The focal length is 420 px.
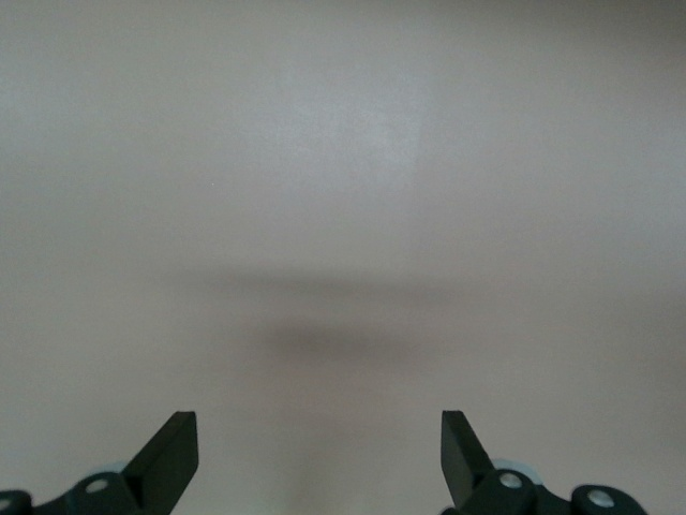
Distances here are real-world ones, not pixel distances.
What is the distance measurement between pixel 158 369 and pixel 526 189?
55.5 cm

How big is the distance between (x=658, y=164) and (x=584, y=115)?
11.7 cm

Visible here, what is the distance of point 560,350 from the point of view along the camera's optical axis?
0.574 meters

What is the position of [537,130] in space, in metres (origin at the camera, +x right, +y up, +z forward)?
(0.241, 0.166, 0.520)

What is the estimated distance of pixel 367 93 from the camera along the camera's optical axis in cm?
51.4

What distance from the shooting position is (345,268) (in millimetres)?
555

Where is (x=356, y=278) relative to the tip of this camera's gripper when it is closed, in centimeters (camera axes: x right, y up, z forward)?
(2.4, 4.0, 39.3)

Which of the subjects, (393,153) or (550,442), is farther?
(550,442)

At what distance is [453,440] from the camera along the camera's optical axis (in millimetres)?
131

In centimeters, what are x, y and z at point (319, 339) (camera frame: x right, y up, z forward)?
(-3.6, -10.6, 57.3)

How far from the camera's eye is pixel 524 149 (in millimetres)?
525

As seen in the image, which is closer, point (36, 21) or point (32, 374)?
point (36, 21)

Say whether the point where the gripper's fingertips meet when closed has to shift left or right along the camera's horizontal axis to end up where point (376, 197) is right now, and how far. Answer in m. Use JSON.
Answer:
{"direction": "right", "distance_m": 0.050}

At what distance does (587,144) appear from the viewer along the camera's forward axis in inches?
20.59

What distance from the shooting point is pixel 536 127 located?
0.519 m

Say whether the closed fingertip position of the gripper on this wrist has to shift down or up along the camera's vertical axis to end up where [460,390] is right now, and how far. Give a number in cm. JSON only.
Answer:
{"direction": "down", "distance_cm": 11.8}

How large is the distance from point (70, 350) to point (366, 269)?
42.7 cm

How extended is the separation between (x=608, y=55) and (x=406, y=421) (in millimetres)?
541

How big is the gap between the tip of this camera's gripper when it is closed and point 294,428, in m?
0.470

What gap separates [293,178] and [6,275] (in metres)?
0.408

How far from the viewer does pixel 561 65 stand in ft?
1.659

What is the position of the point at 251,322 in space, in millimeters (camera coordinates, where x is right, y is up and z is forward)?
(-130, -82, 569)

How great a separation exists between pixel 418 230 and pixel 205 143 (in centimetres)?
29.5

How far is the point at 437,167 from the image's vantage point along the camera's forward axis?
0.530 metres
